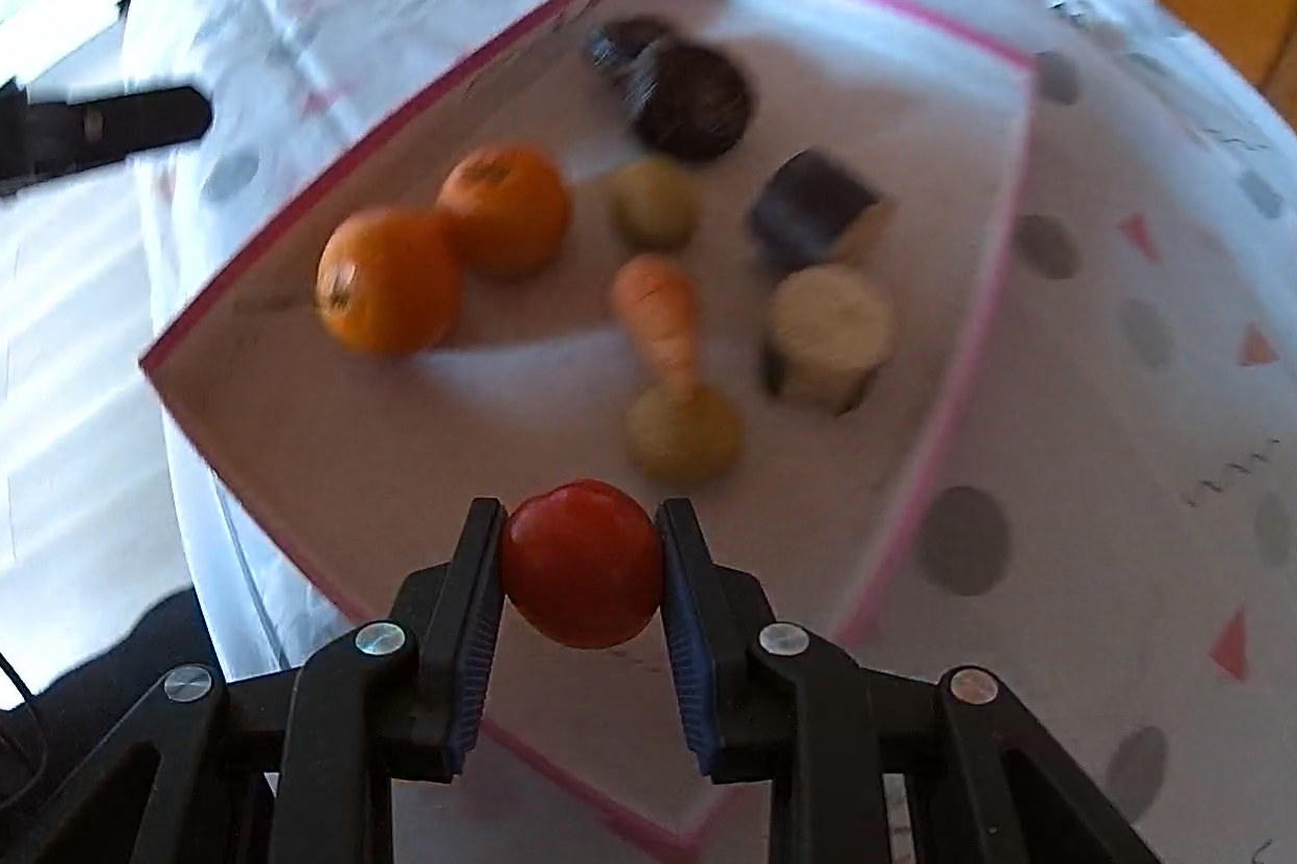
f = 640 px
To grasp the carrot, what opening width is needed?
1.8cm
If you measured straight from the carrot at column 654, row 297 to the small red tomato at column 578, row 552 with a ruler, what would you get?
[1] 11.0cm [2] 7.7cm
2
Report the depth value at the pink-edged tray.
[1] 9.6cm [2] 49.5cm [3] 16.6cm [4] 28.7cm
3
